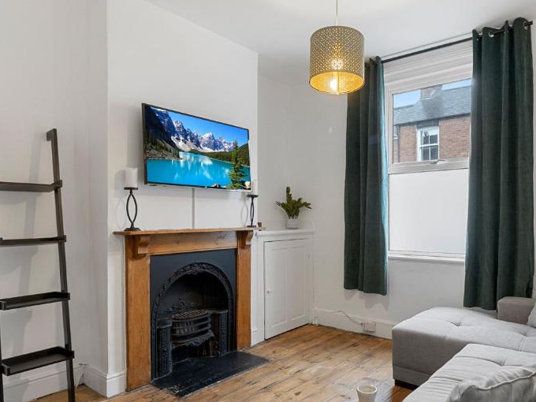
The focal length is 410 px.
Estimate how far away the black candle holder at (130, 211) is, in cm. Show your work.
Edge pixels: (132, 187), (131, 231)
Physical size ≈ 30.5 cm
Apparent size = √((132 - 131)² + (231 - 187)²) = 44 px
Distance from the camera = focal length × physical size / apparent size = 410 × 30.5 / 44 = 284.2 cm
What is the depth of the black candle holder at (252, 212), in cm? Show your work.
Edge pixels: (252, 193), (252, 227)
Physical size ≈ 31.5 cm
Apparent size = 227 - 193 = 34 px
Distance from the camera = focal length × physical size / apparent size = 410 × 31.5 / 34 = 379.9 cm
